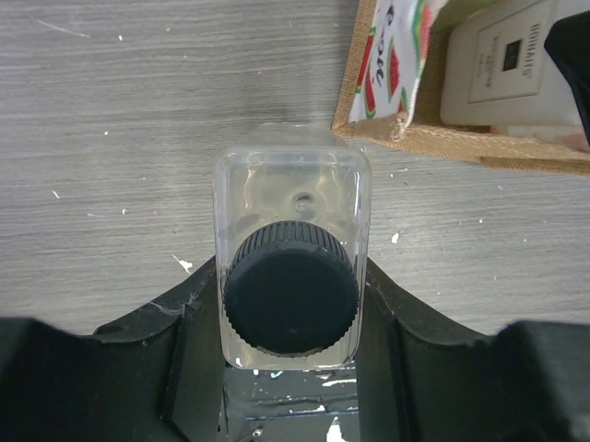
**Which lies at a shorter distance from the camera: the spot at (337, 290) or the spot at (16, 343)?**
The spot at (16, 343) is nearer.

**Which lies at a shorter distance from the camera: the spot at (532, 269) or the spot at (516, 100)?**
The spot at (516, 100) is nearer.

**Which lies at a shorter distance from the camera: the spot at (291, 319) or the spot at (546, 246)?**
The spot at (291, 319) is nearer.

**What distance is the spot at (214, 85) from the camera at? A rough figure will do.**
About 11 inches from the camera.

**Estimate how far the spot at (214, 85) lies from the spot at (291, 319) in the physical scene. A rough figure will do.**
Approximately 10 inches.

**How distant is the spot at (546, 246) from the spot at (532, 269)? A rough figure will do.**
About 1 inch, straight-line.

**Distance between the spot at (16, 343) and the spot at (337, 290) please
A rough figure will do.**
Just about 3 inches.

